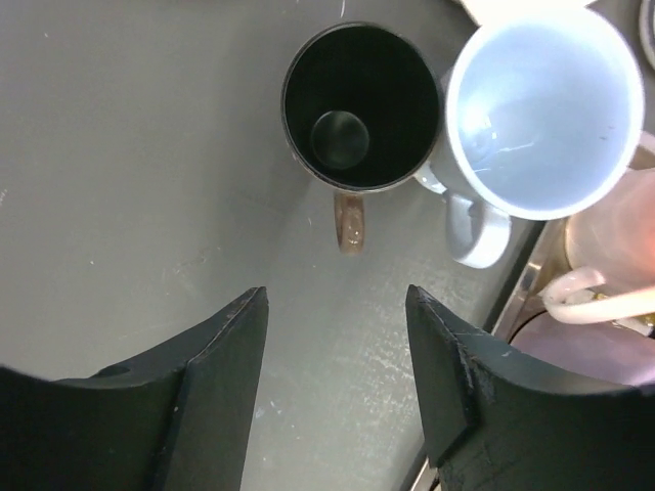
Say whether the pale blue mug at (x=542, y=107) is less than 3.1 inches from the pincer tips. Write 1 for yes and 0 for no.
0
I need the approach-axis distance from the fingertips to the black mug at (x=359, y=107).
5.0 inches
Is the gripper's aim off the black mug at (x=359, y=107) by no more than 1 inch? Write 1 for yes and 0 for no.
1
